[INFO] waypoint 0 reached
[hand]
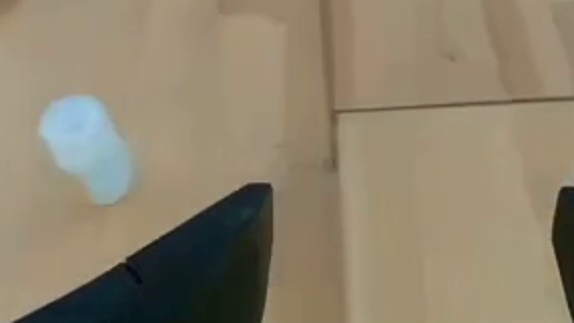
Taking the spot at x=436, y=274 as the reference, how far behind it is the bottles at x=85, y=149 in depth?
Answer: about 4 centimetres
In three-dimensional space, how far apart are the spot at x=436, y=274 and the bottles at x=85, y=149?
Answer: about 18 centimetres
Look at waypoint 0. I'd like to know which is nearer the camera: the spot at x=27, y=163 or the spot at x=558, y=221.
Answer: the spot at x=558, y=221
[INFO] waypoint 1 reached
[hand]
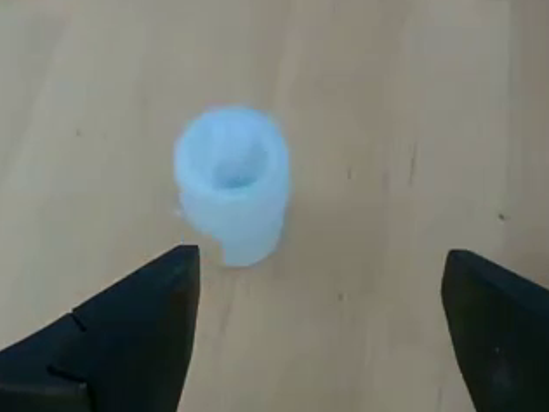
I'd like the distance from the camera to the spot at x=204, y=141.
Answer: about 15 centimetres
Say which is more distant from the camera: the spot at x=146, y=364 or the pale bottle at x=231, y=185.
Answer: the pale bottle at x=231, y=185
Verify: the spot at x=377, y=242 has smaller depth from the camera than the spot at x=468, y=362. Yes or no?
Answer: no
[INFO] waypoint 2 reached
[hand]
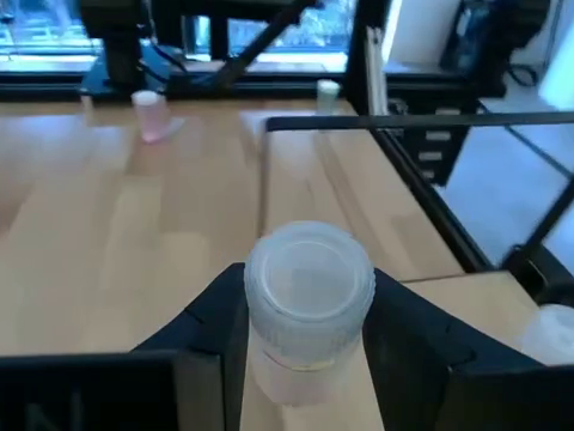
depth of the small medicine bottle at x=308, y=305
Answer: about 9 centimetres
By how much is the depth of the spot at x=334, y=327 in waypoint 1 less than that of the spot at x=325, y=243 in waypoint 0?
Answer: 16 centimetres
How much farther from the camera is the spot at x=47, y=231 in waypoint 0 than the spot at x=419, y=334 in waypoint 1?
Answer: 18 centimetres
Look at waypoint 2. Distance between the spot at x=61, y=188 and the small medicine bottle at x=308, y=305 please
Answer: about 42 centimetres
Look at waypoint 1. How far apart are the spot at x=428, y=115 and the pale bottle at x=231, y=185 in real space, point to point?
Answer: about 10 centimetres
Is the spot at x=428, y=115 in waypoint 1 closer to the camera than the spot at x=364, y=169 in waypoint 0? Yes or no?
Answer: yes
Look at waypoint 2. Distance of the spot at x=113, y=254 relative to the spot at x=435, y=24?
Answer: about 340 centimetres
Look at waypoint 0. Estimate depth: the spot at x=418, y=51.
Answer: about 43 centimetres
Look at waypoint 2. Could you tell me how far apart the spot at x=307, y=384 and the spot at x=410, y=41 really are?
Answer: about 349 centimetres
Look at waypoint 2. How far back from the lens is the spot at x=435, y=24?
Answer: about 307 centimetres
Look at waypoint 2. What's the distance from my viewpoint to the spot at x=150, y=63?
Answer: about 62 centimetres
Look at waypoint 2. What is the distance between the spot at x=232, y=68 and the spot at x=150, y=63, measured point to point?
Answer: about 14 centimetres
